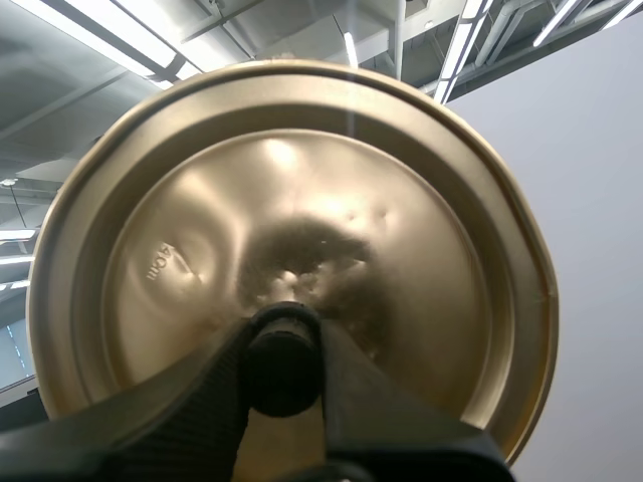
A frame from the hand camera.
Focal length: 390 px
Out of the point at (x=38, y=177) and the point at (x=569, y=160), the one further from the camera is the point at (x=38, y=177).
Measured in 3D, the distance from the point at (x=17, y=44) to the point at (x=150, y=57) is one hundred seventeen centimetres.
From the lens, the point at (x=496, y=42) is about four hundred twelve centimetres away.
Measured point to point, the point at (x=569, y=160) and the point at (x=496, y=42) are four hundred forty-five centimetres apart.
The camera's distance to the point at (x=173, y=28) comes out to two hundred seventy-two centimetres.
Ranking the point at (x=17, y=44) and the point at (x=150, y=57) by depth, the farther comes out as the point at (x=17, y=44).
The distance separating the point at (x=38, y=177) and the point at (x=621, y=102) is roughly four hundred eighty-nine centimetres.
